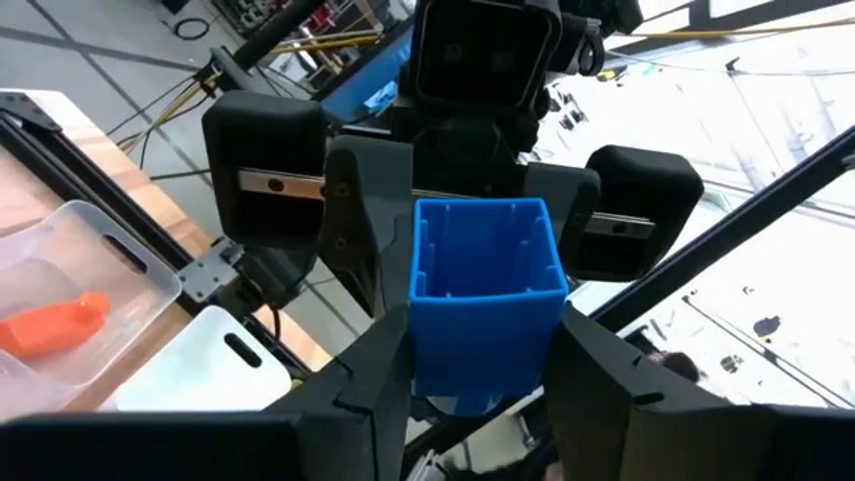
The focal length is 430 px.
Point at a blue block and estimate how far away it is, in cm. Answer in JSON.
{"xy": [488, 282], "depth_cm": 11.4}
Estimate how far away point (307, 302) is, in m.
2.558
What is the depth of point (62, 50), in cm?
237.7
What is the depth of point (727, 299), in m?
3.760
